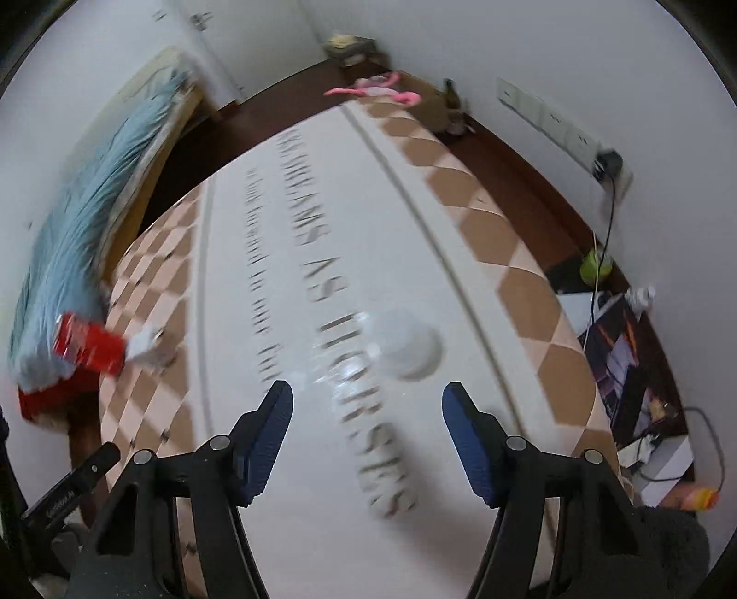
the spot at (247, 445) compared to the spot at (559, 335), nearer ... spot at (247, 445)
